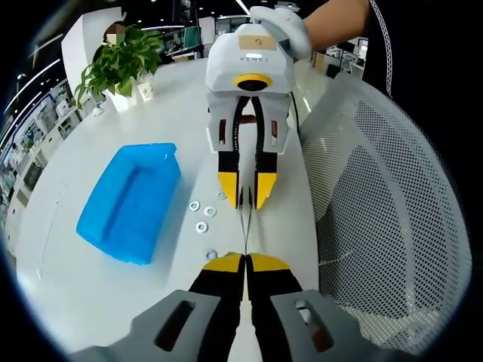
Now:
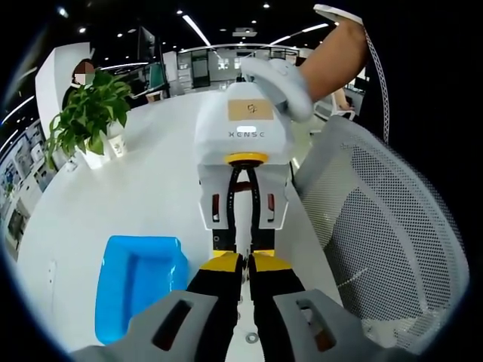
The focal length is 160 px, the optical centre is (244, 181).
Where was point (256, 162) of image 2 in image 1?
moved
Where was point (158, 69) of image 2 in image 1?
[194, 32]
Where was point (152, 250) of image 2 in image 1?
[153, 161]
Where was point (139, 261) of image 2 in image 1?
[141, 173]
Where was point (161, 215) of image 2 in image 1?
[171, 140]
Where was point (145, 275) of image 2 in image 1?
[141, 184]
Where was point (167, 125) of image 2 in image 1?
[196, 78]
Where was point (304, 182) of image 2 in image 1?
[309, 133]
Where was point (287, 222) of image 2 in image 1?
[282, 160]
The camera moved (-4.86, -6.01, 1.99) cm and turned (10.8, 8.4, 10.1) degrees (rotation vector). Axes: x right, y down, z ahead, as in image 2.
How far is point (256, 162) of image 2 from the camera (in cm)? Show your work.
In image 1: it moved, so can't triangulate
Depth ~ 9.7 cm
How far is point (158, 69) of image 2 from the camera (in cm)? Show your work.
In image 1: (194, 32)
Lens distortion: too large to triangulate
Depth ~ 110.5 cm
